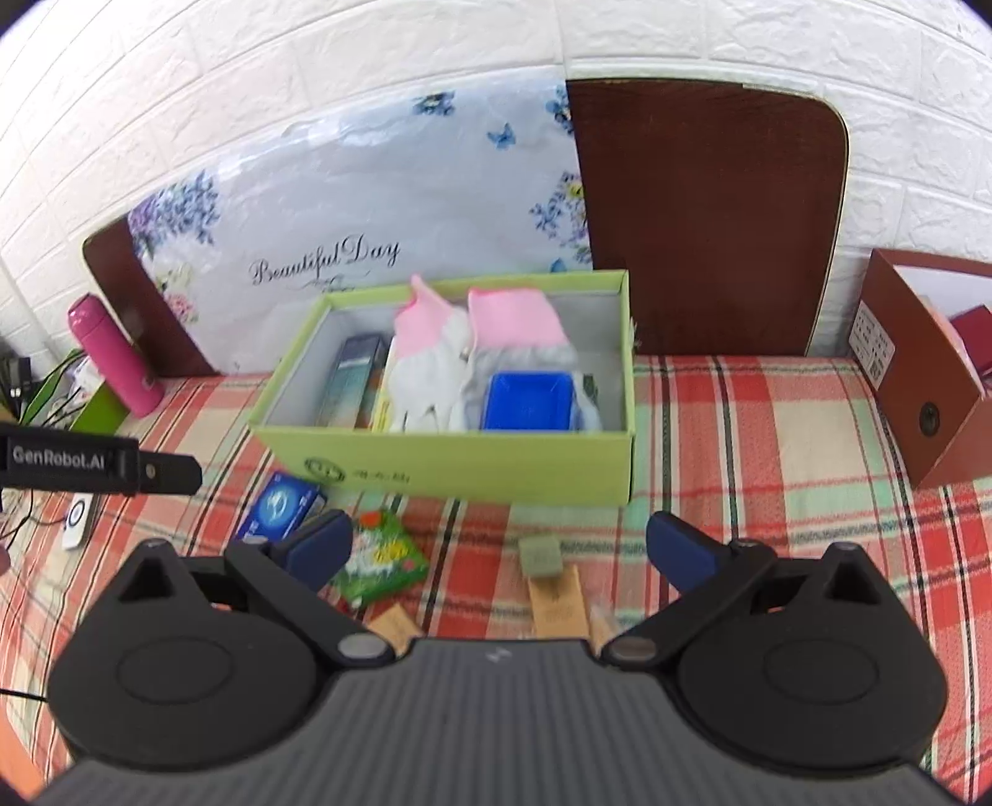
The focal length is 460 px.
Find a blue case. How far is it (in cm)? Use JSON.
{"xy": [527, 400], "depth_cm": 29.1}
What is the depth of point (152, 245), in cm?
38.4
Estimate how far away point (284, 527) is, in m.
0.331
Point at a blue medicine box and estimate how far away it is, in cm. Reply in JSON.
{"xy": [279, 506], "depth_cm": 34.6}
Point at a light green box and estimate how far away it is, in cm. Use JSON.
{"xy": [447, 465], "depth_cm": 30.1}
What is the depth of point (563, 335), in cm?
33.9
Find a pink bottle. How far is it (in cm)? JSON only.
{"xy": [115, 356], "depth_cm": 46.6}
